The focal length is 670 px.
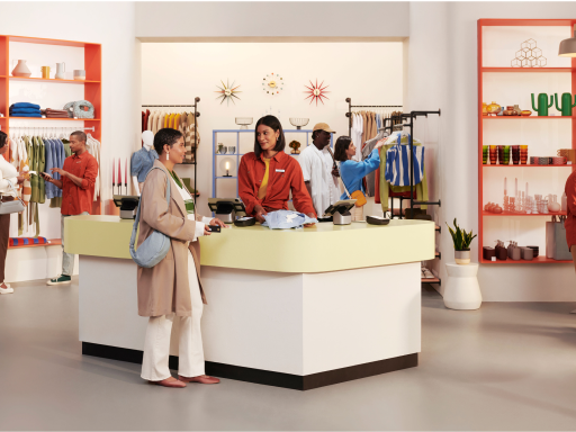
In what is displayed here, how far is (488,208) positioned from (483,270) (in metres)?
0.62

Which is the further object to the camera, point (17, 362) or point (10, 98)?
point (10, 98)

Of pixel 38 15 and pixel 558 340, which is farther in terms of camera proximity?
pixel 38 15

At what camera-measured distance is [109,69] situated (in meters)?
8.16

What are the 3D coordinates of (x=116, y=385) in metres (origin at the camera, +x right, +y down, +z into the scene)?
(-1.00, 0.98, 3.86)

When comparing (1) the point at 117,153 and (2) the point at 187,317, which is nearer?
(2) the point at 187,317

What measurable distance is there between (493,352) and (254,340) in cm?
181

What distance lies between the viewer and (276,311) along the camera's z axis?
3.76 metres

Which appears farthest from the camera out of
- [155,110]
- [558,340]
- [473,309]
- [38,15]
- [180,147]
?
[155,110]

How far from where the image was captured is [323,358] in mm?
3806

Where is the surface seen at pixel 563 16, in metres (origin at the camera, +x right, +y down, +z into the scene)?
(2.72, -1.98, 6.80)

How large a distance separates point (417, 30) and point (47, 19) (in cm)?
432

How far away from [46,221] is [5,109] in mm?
1456

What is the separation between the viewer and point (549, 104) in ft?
22.6

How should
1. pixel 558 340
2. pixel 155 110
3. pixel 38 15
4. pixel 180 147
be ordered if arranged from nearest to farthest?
pixel 180 147 < pixel 558 340 < pixel 38 15 < pixel 155 110

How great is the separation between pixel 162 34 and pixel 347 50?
4237mm

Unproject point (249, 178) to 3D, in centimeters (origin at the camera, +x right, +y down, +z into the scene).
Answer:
(-27, -26, 463)

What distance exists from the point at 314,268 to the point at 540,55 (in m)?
4.49

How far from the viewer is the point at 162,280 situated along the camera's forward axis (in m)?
3.64

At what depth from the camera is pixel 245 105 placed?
11.3 meters

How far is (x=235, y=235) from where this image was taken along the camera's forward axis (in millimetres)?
3810

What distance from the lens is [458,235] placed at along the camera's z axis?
635cm

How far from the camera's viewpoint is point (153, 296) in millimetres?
3631
